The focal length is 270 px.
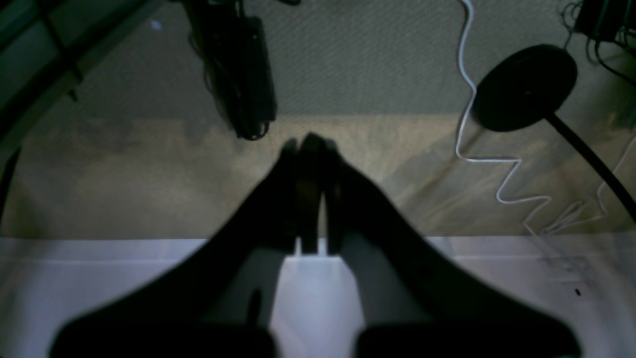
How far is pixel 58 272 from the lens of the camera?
117.8 cm

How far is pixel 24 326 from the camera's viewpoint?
105.7 centimetres

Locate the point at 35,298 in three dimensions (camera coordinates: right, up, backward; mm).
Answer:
(-1187, -499, -1118)

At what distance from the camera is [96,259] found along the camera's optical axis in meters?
1.213

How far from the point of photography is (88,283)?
3.801 feet

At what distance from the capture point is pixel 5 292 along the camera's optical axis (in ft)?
3.701

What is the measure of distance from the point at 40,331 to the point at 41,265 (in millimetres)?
292

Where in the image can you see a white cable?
(474, 93)

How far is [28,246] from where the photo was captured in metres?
1.232

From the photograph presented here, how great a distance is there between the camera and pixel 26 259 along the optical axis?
1203mm

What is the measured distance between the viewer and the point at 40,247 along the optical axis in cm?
123.4

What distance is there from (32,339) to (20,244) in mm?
465

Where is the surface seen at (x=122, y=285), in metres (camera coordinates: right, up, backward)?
(-0.839, -0.455, -1.159)
